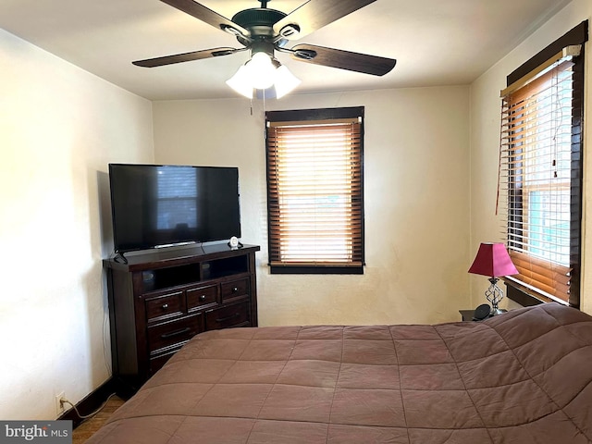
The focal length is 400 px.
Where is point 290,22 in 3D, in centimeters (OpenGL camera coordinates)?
(-2, 77, -154)

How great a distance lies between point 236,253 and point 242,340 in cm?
129

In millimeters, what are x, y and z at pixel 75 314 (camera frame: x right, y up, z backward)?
(-1478, -617, -2668)

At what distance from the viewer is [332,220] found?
361 centimetres

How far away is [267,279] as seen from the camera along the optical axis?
12.3 ft

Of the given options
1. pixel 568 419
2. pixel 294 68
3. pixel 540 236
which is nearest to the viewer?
pixel 568 419

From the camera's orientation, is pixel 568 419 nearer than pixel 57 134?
Yes

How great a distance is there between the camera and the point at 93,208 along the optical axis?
2877 millimetres

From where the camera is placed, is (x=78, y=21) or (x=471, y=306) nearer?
(x=78, y=21)

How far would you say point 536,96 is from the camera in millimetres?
2295

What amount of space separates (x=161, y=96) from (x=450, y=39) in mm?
2444

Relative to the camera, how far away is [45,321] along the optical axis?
239 cm

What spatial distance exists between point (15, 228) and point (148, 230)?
36.7 inches

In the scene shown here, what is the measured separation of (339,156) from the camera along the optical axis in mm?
3566

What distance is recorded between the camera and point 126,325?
2863mm

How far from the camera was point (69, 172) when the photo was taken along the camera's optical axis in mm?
2627

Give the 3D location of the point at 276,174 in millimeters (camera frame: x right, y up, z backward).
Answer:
(-182, 436, -3646)

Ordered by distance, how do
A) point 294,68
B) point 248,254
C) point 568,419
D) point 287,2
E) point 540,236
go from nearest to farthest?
1. point 568,419
2. point 287,2
3. point 540,236
4. point 294,68
5. point 248,254

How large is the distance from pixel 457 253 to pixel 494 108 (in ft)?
4.14

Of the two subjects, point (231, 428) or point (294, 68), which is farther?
point (294, 68)

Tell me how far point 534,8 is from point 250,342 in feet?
7.27

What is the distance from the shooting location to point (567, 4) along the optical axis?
6.41ft

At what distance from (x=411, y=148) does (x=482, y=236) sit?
0.95m
